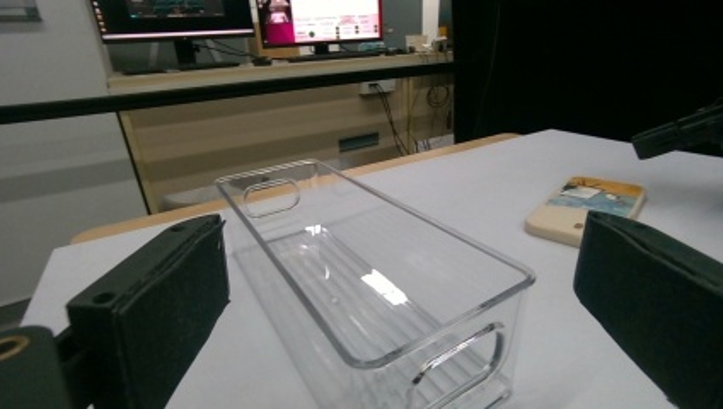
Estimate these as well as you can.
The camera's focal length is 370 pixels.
### How big is the depth gap between pixel (514, 196) and the empty bin at (367, 263)? No need to be exact.
12 centimeters

### Report the depth value at pixel (375, 38). No need to be exact.
193 centimeters

### Could you check if pixel (270, 191) is closer to the camera than 60 centimeters? (Y/N)
Y

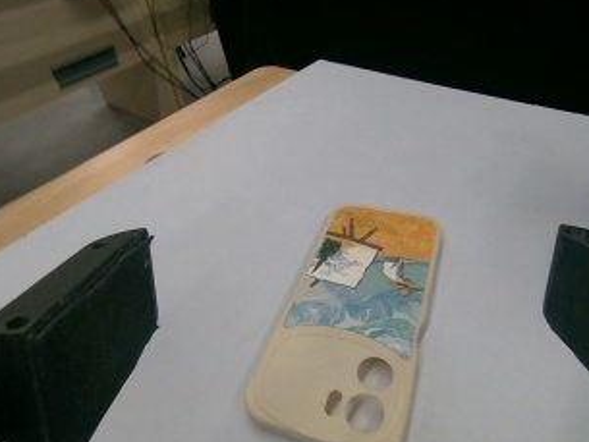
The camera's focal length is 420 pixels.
### How big is the depth gap between pixel (356, 139) and the case at (360, 313)? No need to be exact.
16 centimeters

### Report the depth value at pixel (188, 103). No need to be exact.
174 centimeters

### Could you check if pixel (62, 431) is closer to the camera than 10 centimeters? (Y/N)
Y

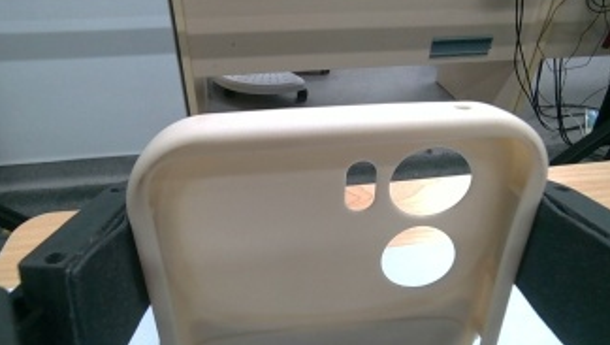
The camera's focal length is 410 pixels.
### Report the depth value at pixel (294, 202). No need to be exact.
8 centimeters

### Could you check if the cream phone case at (334, 257) is closer to the camera than 20 centimeters? (Y/N)
Y

